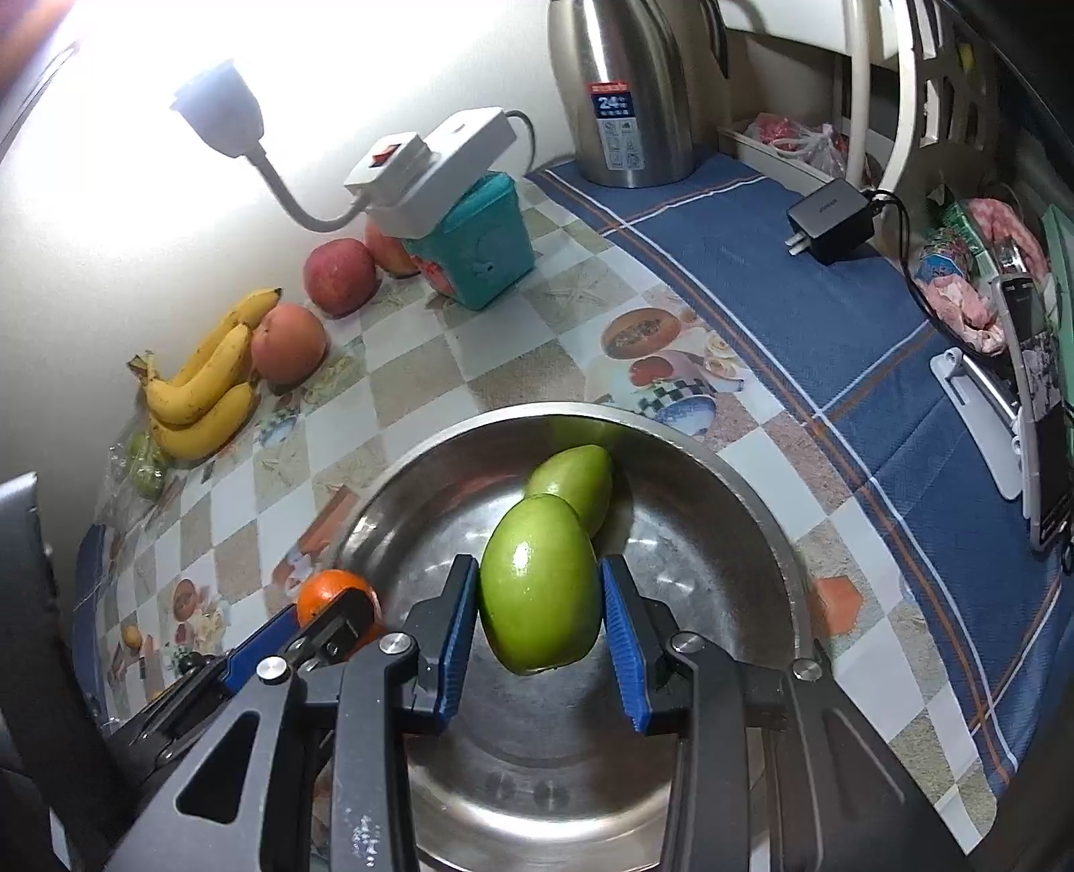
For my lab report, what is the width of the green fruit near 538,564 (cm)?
3.4
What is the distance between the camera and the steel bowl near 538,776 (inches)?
6.0
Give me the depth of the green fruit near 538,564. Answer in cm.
10.8
